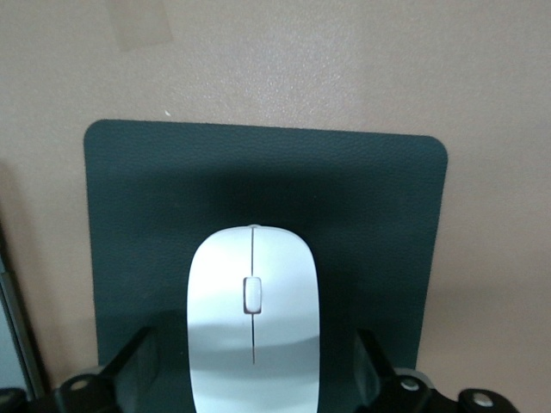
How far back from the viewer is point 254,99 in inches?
5.69

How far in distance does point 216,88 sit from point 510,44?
127mm

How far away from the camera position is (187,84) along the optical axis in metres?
0.14

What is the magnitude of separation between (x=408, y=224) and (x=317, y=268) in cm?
4.7

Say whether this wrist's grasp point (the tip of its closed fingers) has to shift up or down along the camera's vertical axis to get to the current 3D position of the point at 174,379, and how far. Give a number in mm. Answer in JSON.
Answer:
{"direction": "down", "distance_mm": 26}

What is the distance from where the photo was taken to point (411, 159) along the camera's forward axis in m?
0.15

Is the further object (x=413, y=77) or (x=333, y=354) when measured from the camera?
(x=333, y=354)

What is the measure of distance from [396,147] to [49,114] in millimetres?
154

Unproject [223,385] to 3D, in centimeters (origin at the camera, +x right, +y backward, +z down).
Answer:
(-2.4, -14.6, 7.7)

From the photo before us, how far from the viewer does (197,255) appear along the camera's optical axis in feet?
0.49

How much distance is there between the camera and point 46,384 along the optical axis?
17.2cm

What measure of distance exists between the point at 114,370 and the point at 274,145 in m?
0.11

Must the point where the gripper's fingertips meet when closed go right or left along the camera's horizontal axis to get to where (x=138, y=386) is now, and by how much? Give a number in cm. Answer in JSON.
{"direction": "left", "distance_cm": 4.4}

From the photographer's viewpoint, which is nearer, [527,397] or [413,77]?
[413,77]

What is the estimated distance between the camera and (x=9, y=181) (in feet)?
0.49

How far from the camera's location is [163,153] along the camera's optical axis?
0.15m

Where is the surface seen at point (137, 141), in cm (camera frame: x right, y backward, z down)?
(-6.2, -14.7, -3.0)

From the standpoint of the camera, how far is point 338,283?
161 millimetres

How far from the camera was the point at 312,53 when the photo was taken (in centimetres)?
14.1

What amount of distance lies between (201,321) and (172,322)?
0.097 feet

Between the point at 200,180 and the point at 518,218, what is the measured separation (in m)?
0.15

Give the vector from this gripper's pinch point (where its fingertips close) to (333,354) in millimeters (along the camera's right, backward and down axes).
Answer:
(39, -5, 11)

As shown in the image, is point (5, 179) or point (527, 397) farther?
point (527, 397)

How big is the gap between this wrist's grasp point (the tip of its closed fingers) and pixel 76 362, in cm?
9.5

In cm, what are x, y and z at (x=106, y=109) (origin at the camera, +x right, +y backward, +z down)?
(-7.5, -14.5, -4.4)
